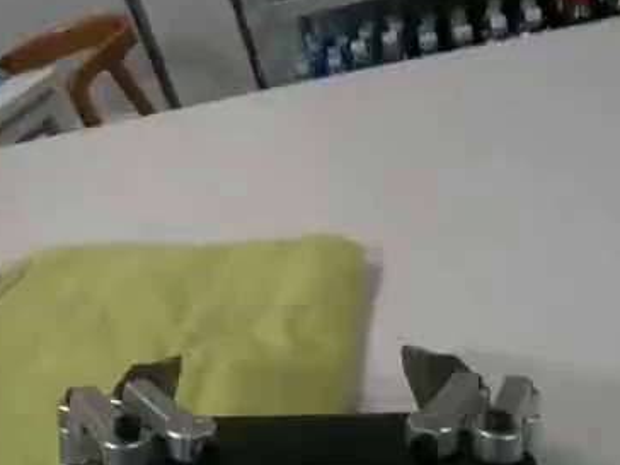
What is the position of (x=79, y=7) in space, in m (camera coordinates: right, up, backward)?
(-0.836, 0.810, -2.005)

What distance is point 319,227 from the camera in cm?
36.5

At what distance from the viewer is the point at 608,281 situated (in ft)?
0.859

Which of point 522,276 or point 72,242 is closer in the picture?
point 522,276

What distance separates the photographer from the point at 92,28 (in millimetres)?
1749

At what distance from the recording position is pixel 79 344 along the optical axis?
32.9 centimetres

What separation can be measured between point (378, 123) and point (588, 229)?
0.686 ft

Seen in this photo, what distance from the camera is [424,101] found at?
0.473 m

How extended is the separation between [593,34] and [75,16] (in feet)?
6.515

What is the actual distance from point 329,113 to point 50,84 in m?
0.789

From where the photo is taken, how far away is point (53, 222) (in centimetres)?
48.7

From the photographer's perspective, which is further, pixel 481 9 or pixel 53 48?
pixel 53 48

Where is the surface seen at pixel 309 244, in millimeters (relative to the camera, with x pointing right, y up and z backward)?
(-1, -7, -341)

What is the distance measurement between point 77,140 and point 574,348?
594mm

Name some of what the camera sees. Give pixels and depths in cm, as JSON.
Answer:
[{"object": "folded T-shirt", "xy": [138, 350], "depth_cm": 30.9}]

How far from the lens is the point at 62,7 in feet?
6.628

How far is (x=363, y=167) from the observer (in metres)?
0.413

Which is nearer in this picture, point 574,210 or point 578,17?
point 574,210
